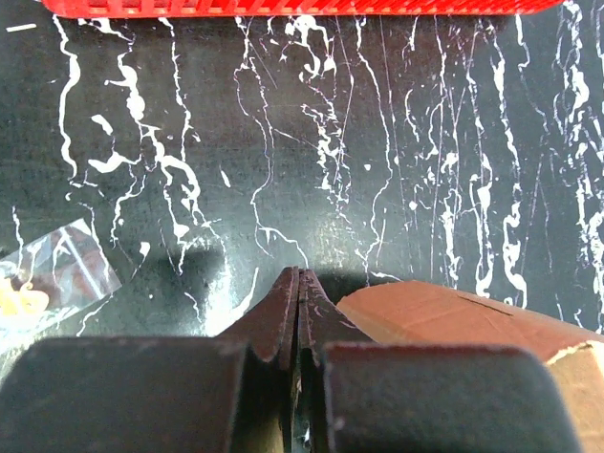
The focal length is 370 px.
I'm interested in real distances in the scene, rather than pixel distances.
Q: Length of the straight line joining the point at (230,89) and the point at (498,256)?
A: 25.9 centimeters
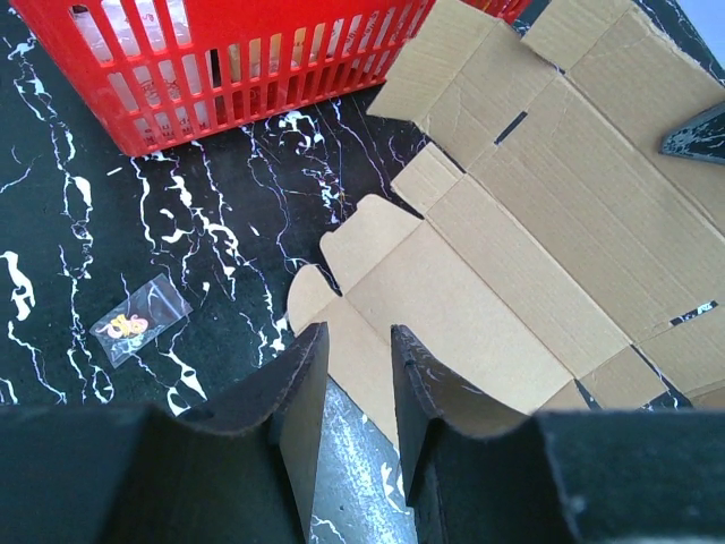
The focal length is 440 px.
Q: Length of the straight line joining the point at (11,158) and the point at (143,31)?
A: 18.4 centimeters
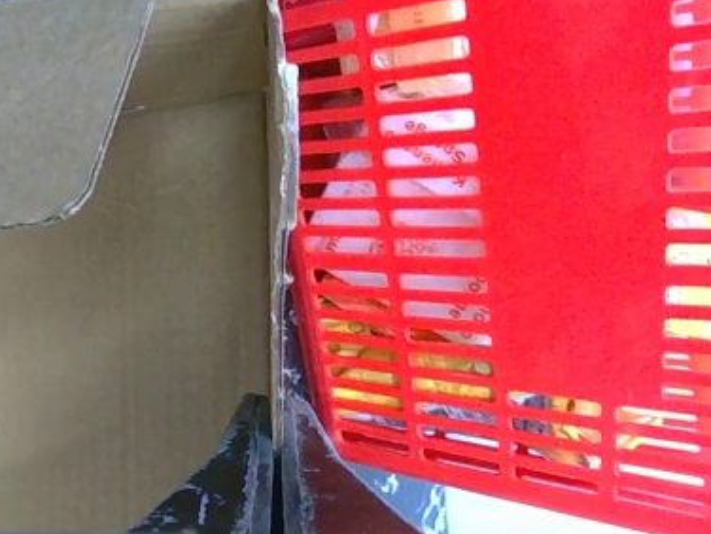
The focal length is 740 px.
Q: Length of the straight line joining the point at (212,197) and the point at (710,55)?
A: 20.5 centimeters
